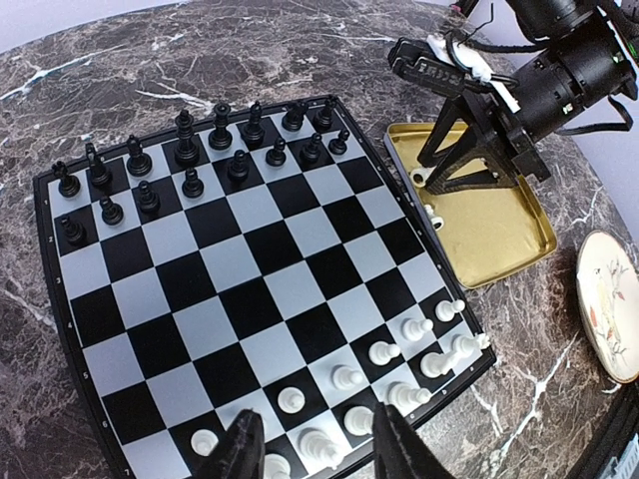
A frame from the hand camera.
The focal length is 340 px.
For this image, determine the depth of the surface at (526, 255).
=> 31.2 centimeters.
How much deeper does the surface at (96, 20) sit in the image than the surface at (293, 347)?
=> 10.3 centimeters.
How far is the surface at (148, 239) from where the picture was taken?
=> 21.0 centimeters.
